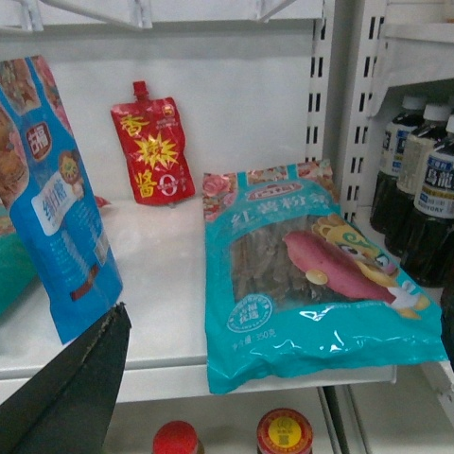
The snack shelf at column 165, row 274 or the teal snack bag at column 306, row 274: which one is nearer the camera?
Answer:
The teal snack bag is nearer the lens.
width check, the red pouch at column 153, row 156 vs 5 inches: is it wider
Answer:
No
The red pouch at column 153, row 156 and the blue bag at column 52, row 199: which one is nearer to the camera?
Answer:
Should be the blue bag.
